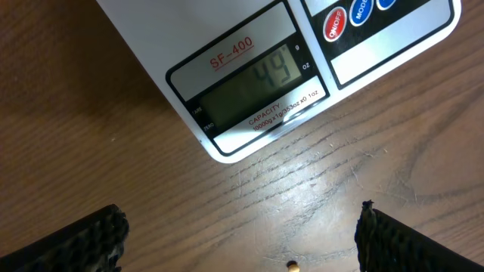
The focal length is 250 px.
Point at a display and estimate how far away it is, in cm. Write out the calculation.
Location: (262, 79)
Endpoints: (209, 115), (294, 62)
Span in pixels = √((294 − 209)² + (115 − 62)²) = 100 px
True span ≈ 5.2 cm
Depth = focal length × true span / span in pixels = 250 × 5.2 / 100 = 13.0 cm
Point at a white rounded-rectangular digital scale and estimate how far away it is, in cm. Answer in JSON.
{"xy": [252, 63], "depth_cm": 12.2}
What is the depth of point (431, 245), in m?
0.066
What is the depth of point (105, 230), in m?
0.086
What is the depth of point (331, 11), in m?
0.117
